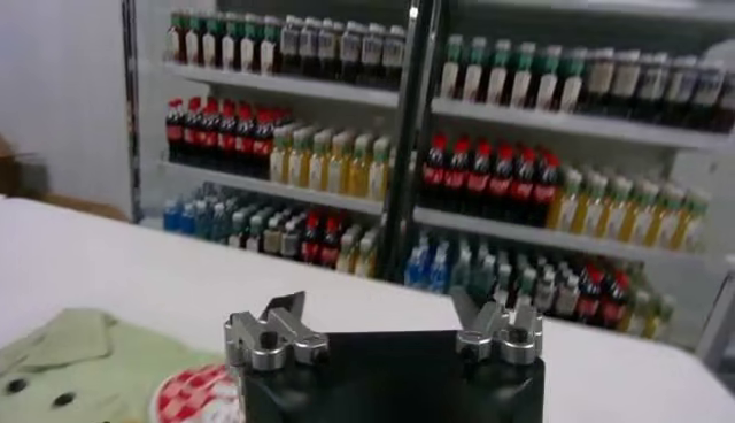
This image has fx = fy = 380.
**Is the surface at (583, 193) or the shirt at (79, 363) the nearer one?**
the shirt at (79, 363)

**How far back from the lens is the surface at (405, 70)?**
4 feet

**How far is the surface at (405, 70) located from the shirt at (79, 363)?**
3 feet

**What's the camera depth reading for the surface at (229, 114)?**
5 feet

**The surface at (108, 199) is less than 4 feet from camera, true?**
no

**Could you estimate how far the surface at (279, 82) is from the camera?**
4 feet

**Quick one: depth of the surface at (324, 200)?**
4 feet

